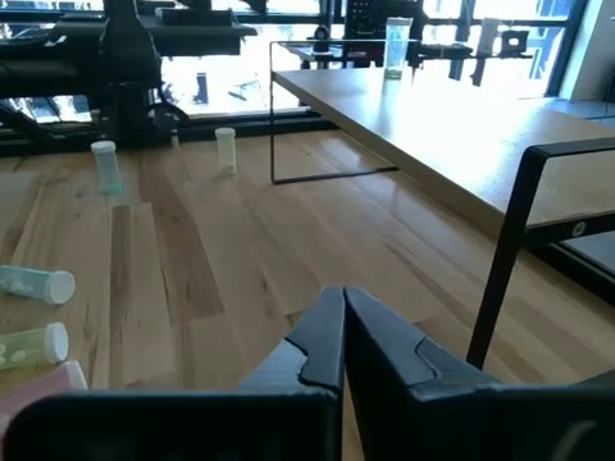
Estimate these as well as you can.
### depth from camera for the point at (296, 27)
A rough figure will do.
That's 368 centimeters.

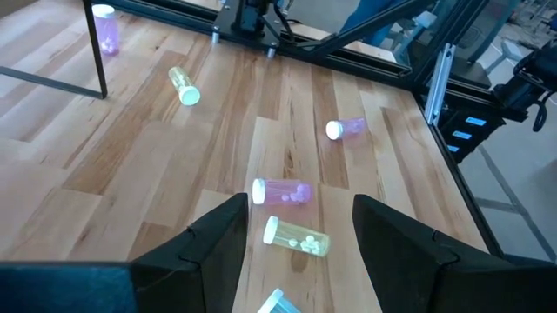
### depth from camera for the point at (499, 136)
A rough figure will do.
That's 238 centimeters.

